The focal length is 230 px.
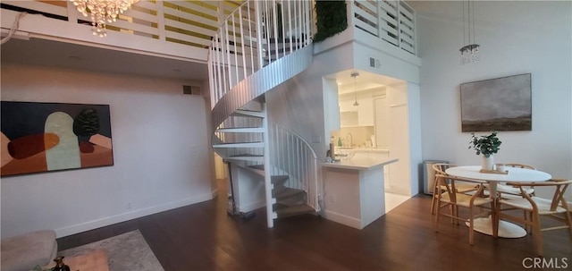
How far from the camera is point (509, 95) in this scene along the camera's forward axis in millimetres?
3676

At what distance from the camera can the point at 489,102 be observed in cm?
387

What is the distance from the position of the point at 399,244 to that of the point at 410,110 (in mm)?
2679

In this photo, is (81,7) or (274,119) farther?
(274,119)

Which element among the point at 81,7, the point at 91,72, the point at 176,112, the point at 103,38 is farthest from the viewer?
the point at 176,112

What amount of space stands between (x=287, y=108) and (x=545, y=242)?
11.9 feet

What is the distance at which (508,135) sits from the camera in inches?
150

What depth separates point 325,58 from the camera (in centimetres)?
348

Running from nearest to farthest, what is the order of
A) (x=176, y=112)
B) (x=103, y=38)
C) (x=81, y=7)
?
(x=81, y=7)
(x=103, y=38)
(x=176, y=112)

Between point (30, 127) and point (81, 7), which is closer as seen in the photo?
point (81, 7)

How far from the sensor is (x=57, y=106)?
3504 mm

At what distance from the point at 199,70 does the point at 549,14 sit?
5.36m

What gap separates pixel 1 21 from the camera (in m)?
2.35

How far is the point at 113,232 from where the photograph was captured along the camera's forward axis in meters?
3.54

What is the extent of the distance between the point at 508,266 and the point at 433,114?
9.75 ft

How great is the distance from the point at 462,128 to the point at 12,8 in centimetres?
652

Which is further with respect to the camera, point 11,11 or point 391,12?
point 391,12

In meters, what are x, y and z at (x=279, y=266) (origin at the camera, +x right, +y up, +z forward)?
(-0.07, -1.38, 2.47)

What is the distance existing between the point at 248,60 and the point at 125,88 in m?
2.21

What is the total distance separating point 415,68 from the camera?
4.55m

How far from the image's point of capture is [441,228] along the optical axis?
310cm

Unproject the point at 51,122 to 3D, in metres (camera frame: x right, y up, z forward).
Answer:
(-3.46, 0.18, 3.46)

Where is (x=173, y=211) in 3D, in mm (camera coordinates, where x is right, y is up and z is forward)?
(-2086, -1413, 4363)
